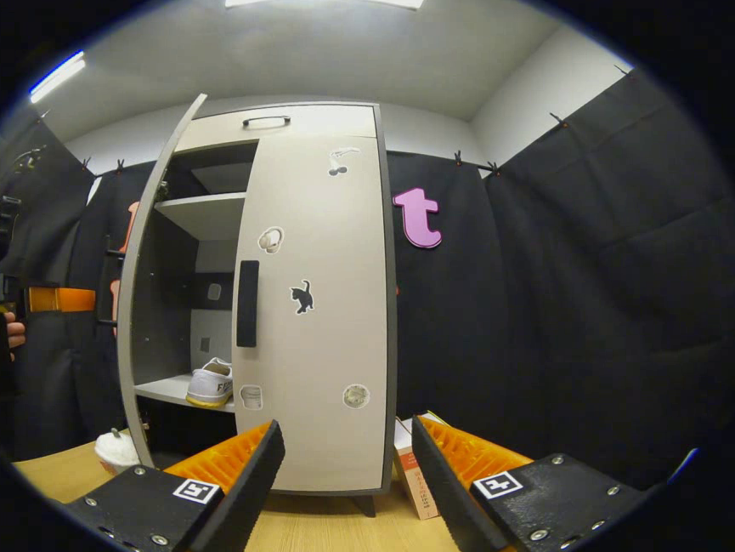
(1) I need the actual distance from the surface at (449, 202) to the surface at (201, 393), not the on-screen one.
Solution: 113.0 cm
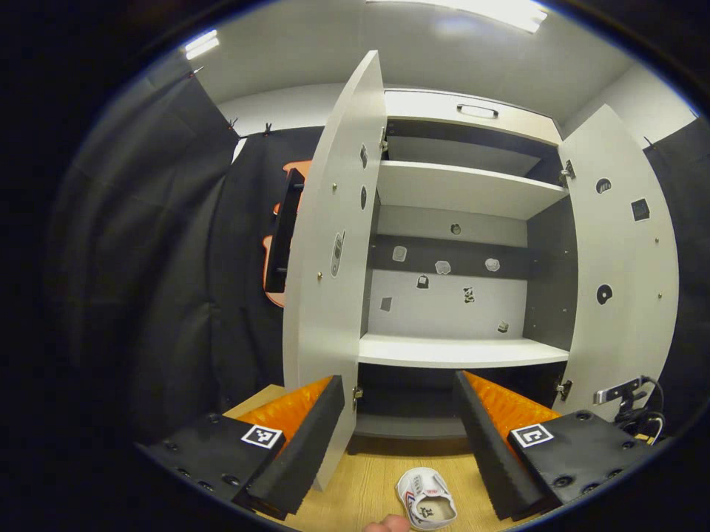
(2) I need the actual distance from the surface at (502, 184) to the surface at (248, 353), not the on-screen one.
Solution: 111.2 cm
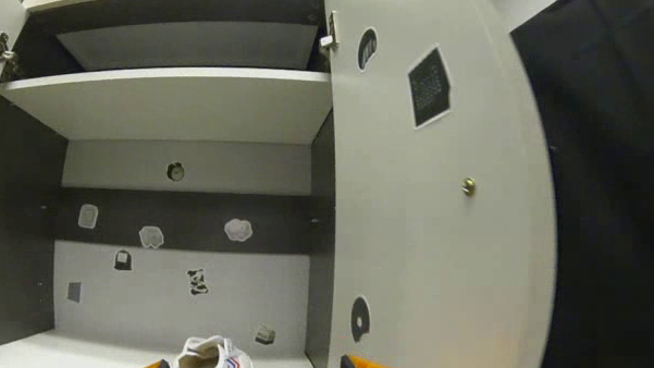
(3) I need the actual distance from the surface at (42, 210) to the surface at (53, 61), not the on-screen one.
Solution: 31.3 cm
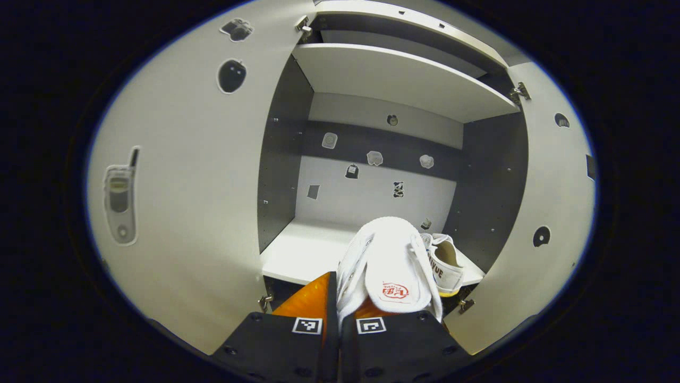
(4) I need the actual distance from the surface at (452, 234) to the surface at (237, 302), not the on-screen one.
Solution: 56.3 cm
